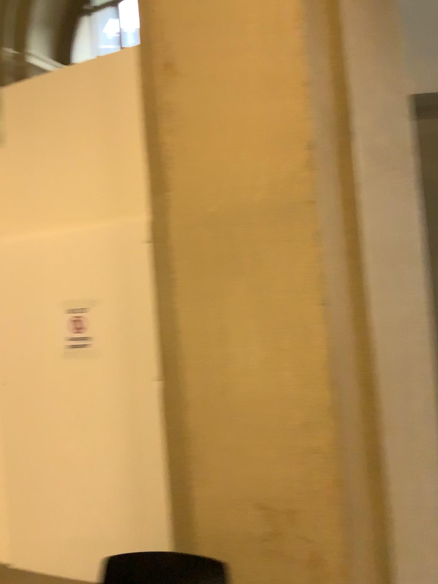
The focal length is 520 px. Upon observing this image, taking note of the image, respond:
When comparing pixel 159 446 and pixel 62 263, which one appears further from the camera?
pixel 62 263

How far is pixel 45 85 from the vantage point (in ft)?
10.8

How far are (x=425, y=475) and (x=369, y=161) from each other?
1216 mm

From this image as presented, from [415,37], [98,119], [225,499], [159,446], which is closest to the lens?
[225,499]

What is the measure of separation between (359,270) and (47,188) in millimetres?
2271

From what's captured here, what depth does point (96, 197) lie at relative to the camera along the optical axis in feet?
10.2

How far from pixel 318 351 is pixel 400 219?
726 mm

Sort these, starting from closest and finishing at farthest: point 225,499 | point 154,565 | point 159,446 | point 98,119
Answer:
point 154,565
point 225,499
point 159,446
point 98,119

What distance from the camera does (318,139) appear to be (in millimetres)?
1628

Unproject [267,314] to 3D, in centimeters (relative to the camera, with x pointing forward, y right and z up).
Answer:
(168, 15, -7)

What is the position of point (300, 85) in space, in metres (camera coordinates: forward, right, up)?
(1.62, 0.26, 0.65)

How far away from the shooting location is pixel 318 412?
5.30ft

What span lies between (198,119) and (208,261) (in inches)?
19.2

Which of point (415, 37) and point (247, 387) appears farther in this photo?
point (415, 37)

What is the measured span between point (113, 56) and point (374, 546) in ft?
9.37

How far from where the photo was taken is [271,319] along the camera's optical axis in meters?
1.67

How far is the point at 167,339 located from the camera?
2072 millimetres

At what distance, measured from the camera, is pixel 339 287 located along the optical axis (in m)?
1.66

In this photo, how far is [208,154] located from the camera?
176 centimetres

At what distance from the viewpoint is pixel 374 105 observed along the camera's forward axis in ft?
6.16

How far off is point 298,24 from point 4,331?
265 centimetres

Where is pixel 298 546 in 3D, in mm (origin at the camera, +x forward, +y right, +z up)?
(1641, 251, -801)

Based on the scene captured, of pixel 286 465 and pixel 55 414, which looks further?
pixel 55 414
